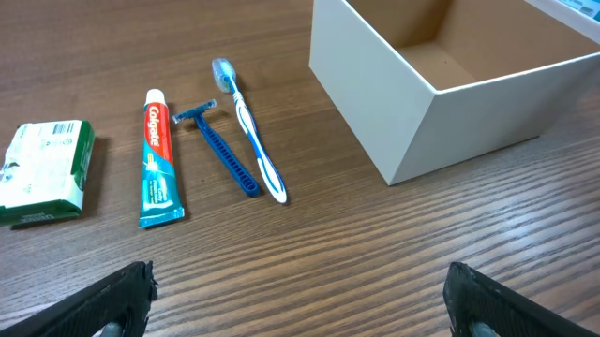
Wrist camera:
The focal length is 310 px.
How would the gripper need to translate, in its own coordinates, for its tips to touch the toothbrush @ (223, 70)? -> left: 0.081 meters; up: 0.025 meters; forward: 0.258 meters
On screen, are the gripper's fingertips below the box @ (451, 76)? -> yes
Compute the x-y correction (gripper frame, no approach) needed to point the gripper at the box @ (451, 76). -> right: 0.178 meters; up: 0.013 meters
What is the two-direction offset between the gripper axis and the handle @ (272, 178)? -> left: 0.024 meters; down: 0.046 meters
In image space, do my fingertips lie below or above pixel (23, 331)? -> above
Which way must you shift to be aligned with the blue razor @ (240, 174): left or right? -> left
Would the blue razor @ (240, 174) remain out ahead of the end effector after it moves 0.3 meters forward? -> no
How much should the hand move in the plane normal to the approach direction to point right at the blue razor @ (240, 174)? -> left: 0.051 meters; down: 0.045 meters
